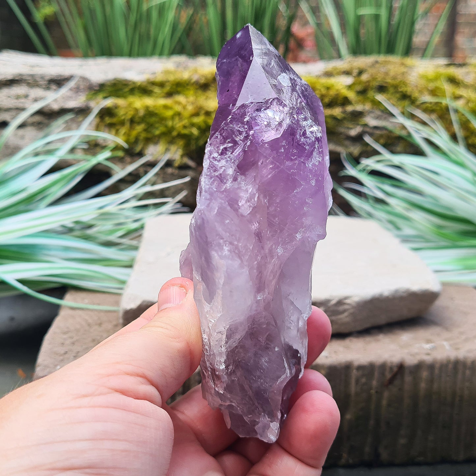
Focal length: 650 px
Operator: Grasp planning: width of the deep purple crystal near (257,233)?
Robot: 5.3 centimetres
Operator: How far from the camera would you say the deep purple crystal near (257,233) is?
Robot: Close to 26.1 centimetres.
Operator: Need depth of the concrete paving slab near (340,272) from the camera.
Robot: Depth: 40.1 centimetres.
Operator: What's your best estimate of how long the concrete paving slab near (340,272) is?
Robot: Looks like 18.5 centimetres.
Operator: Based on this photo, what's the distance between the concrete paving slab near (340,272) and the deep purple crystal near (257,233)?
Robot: ~15.2 centimetres
